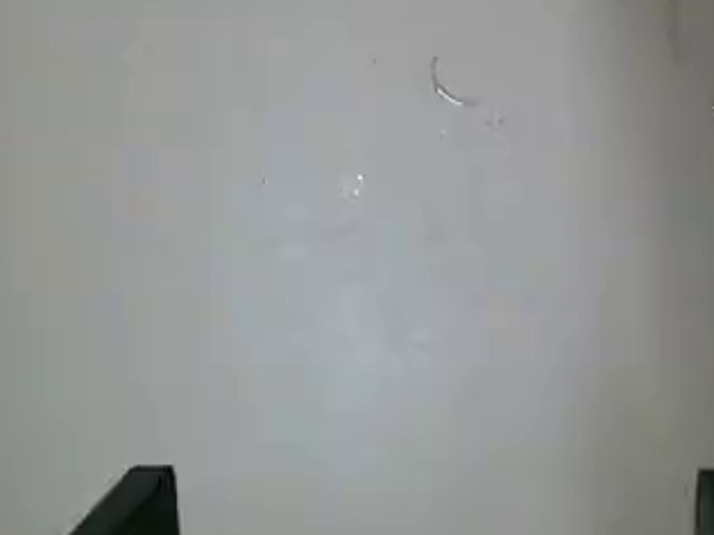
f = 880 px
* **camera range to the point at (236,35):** 54.7 cm
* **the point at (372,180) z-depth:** 55.4 cm
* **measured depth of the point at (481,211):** 54.5 cm
